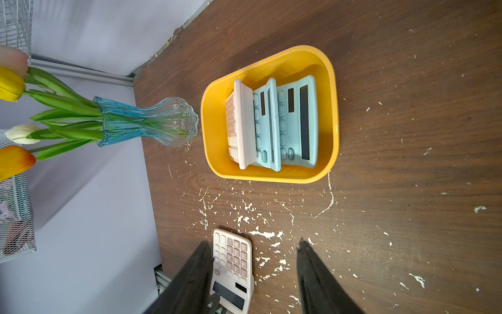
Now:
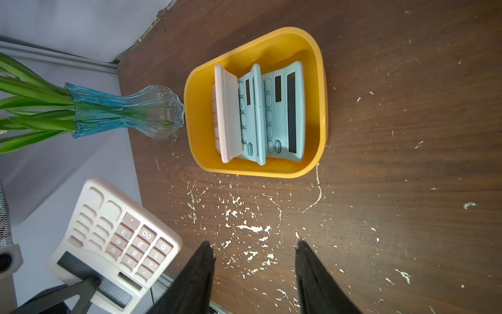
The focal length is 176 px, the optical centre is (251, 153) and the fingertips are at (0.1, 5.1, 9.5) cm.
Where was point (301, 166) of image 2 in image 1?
[314, 172]
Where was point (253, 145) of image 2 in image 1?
[268, 153]
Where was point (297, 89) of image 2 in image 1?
[310, 100]
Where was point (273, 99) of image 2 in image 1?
[286, 110]
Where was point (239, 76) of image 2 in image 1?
[254, 88]
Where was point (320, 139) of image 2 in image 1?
[333, 147]
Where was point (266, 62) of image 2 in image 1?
[279, 75]
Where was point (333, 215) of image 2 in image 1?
[346, 220]
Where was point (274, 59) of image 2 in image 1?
[287, 72]
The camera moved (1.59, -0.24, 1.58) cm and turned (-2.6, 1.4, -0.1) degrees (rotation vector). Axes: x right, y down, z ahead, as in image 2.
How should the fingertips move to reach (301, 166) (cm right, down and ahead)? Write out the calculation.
In image 1: (314, 172)
Lens distortion: small
Corrected for the turn = (314, 172) rotated by (2.6, -1.4, 0.1) degrees = (309, 164)
Shift in x = 309 − 301 = 8 px, too small to triangulate
Depth ≈ 21.1 cm
Right of the camera = (x − centre x) × depth / focal length = (301 − 251) × 21.1 / 176 = 6.0 cm
Down from the camera = (y − centre y) × depth / focal length = (166 − 153) × 21.1 / 176 = 1.6 cm
Offset = (right, down, depth) − fingertips = (6.0, 1.6, 21.1) − (0.1, 5.1, 9.5) = (5.9, -3.5, 11.6) cm
Between the fingers? no
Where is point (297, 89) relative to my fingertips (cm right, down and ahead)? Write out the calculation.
In image 1: (310, 100)
Lens distortion: small
Corrected for the turn = (310, 100) rotated by (2.6, -1.4, 0.1) degrees = (306, 92)
Shift in x = 306 − 297 = 9 px, too small to triangulate
Depth ≈ 21.5 cm
Right of the camera ≈ 5.6 cm
Down from the camera ≈ -7.3 cm
Offset = (right, down, depth) − fingertips = (5.6, -7.3, 21.5) − (0.1, 5.1, 9.5) = (5.5, -12.4, 12.0) cm
Between the fingers? no
